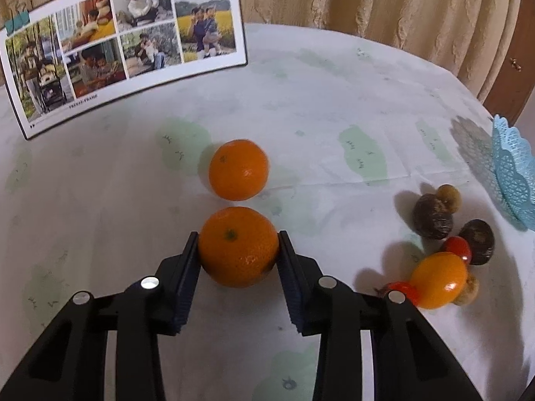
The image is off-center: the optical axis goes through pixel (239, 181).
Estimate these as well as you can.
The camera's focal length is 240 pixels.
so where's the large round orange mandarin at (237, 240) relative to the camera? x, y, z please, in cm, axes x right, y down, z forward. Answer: 0.0, 2.7, 9.9
